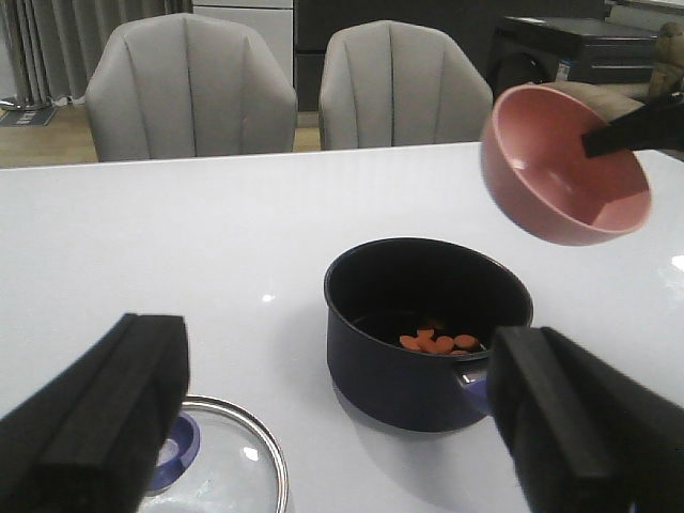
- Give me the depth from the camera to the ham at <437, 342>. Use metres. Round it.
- 0.50 metres, roughly.
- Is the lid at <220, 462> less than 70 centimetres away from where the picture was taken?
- yes
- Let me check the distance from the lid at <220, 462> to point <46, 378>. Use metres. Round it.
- 0.18 metres or so.
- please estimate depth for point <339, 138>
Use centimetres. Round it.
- 120 centimetres or so.
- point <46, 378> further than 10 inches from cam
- yes
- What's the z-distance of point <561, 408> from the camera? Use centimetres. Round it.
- I'd say 9 centimetres.
